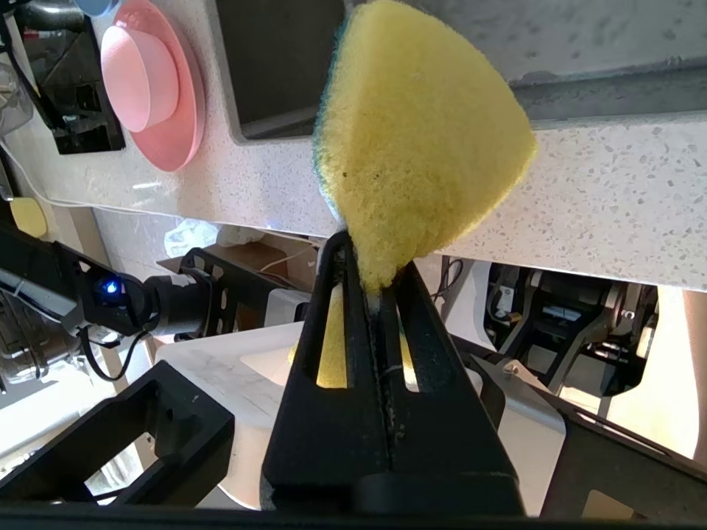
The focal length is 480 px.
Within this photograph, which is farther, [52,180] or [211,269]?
[52,180]

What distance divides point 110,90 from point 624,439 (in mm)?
659

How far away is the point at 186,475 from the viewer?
0.271m

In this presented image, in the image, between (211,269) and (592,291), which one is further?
(592,291)

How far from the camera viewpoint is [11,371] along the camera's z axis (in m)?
1.165

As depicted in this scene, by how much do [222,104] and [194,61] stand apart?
54 millimetres

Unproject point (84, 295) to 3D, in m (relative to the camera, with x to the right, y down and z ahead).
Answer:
(-0.312, 0.035, 0.528)

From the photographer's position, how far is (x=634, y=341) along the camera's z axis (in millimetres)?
1032

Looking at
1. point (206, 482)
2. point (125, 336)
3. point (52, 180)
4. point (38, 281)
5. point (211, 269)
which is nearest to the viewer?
point (206, 482)

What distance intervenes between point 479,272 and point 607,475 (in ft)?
2.619

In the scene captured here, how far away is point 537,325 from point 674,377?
25.4 cm

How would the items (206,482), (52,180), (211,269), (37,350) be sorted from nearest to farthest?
(206,482) < (211,269) < (52,180) < (37,350)

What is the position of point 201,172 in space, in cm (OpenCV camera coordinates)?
(-19.8, -12.0, 60.4)

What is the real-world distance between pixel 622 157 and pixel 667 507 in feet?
0.833

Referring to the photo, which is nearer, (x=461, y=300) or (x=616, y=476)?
(x=616, y=476)

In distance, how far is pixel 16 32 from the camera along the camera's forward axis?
2.828 ft

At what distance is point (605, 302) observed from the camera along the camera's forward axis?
100.0 cm

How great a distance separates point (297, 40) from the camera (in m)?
0.592

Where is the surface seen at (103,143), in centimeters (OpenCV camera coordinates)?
(-42.6, -20.6, 77.8)

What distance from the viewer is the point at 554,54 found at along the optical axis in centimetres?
47.5

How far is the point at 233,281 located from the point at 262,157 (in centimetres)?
22.2

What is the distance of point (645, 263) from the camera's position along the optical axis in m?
0.306

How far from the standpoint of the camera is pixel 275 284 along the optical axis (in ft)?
2.024
